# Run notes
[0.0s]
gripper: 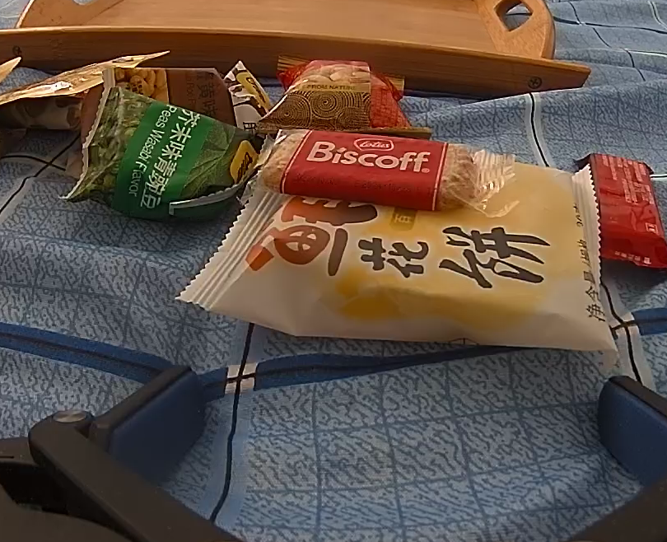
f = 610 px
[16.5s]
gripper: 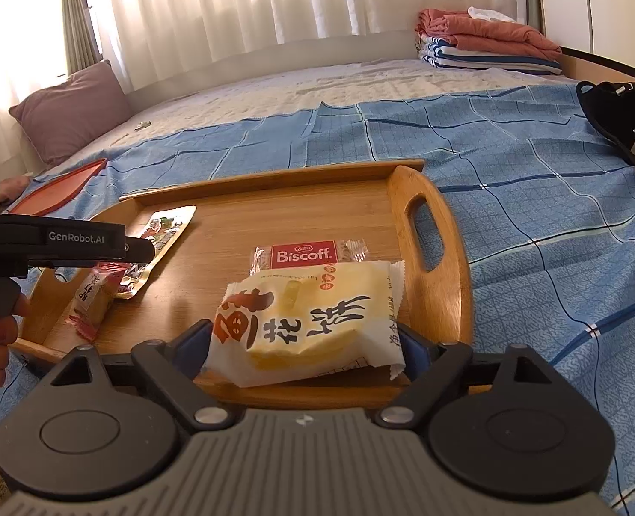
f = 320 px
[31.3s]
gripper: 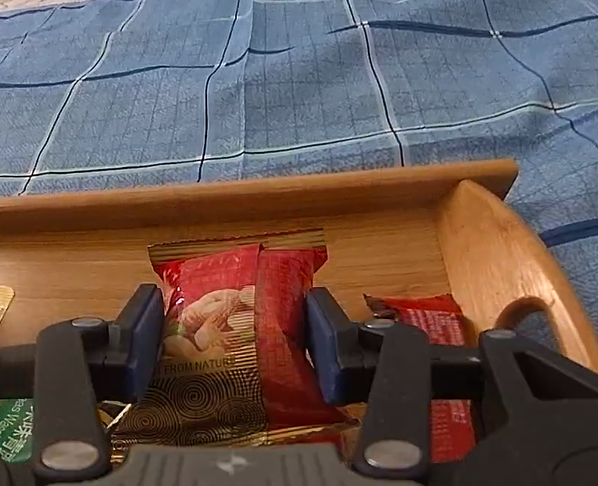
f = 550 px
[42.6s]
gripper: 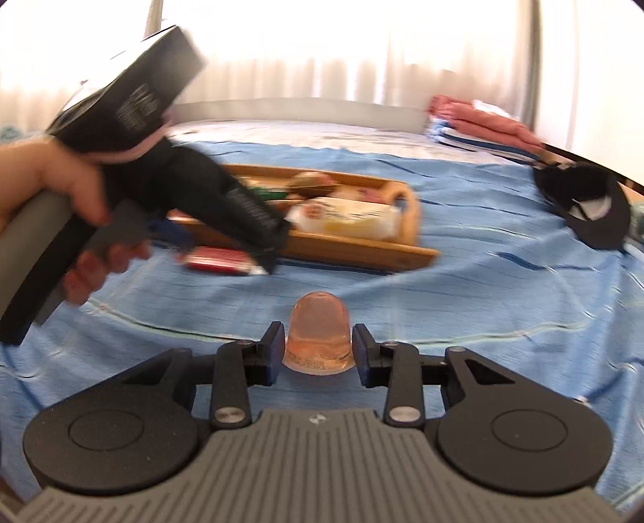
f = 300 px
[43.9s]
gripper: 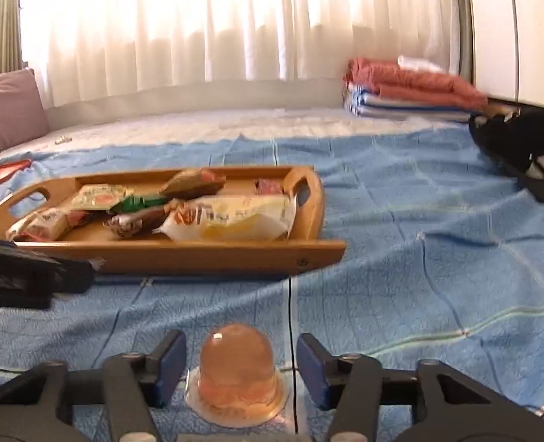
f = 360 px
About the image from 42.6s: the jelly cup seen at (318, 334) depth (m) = 0.134
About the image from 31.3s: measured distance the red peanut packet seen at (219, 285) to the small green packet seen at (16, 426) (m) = 0.081
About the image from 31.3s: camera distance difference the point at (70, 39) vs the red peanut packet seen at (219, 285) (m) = 0.306
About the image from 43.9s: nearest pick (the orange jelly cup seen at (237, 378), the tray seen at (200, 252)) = orange jelly cup
